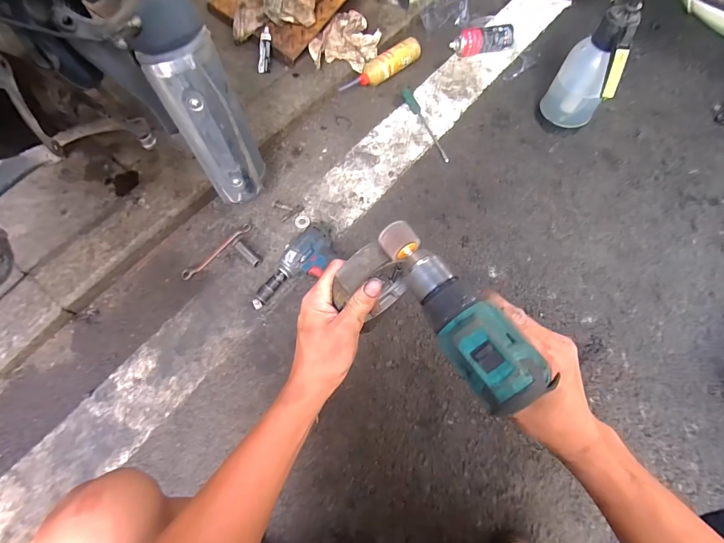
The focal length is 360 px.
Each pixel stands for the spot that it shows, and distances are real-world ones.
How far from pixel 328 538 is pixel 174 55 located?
0.827 m

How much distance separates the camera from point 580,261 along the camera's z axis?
81.0 centimetres

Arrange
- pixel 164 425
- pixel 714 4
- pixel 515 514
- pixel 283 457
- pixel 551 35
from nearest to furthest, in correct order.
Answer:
pixel 283 457 < pixel 515 514 < pixel 164 425 < pixel 714 4 < pixel 551 35

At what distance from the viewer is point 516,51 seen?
41.68 inches

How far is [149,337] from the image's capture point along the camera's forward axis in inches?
29.64

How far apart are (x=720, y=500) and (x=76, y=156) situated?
4.873ft

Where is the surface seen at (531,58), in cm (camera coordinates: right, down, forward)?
(49.9, -62.8, 105.4)

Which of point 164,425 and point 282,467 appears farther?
point 164,425

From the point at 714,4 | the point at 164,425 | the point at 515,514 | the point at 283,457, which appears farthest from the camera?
the point at 714,4

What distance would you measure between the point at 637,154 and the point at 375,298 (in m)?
0.945

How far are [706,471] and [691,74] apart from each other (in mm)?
1057

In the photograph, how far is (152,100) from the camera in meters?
0.630

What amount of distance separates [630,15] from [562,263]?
50.1 centimetres

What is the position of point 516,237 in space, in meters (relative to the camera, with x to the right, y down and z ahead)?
(0.360, -0.078, 0.834)

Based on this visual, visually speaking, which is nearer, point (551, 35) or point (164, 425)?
point (164, 425)

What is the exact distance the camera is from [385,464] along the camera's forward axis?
0.656 metres

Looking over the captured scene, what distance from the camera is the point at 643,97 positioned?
995 millimetres

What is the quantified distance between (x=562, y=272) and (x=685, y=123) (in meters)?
0.584

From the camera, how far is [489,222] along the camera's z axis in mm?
850

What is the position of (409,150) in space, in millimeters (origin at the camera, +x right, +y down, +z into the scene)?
(124, -316, 932)

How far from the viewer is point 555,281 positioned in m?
0.793

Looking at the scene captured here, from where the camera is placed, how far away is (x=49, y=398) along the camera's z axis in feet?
2.266

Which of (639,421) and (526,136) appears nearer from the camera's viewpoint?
(639,421)
